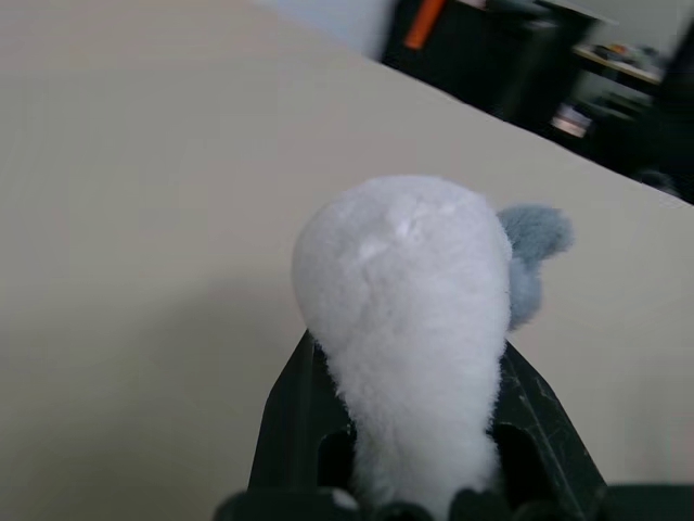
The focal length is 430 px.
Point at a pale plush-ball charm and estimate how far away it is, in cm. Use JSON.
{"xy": [408, 283], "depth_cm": 6.3}
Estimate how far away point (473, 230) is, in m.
0.070
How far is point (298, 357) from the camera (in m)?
0.072
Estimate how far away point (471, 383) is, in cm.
6.0
